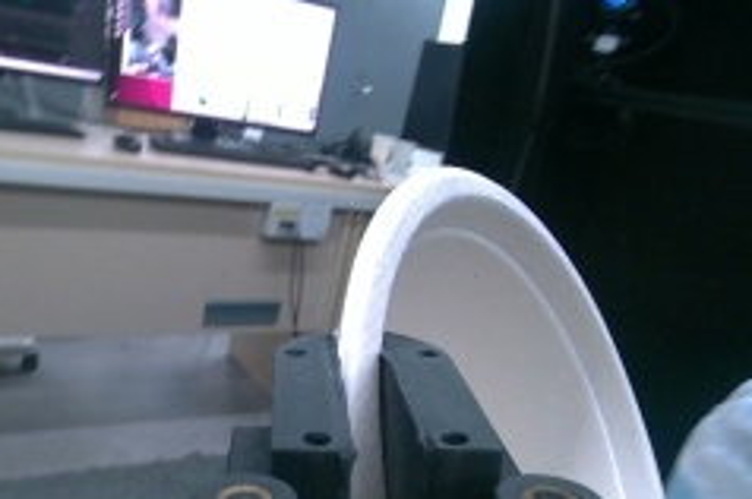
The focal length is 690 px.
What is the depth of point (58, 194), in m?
1.41
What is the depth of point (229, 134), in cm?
193.7
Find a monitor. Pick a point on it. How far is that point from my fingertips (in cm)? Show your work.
Where the fingertips would meet: pixel (348, 392), depth ~ 11.2 cm
Monitor: pixel (222, 52), depth ~ 176.8 cm
Forward = object depth - fingertip depth = 176.8 - 11.2 = 165.6 cm
Right of the fingertips ~ -16.6 cm
Down from the fingertips ~ -78.5 cm
Distance = sqrt(forward**2 + right**2 + down**2) = sqrt(165.6**2 + (-16.6)**2 + (-78.5)**2) = 184.0 cm
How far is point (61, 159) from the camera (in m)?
1.38
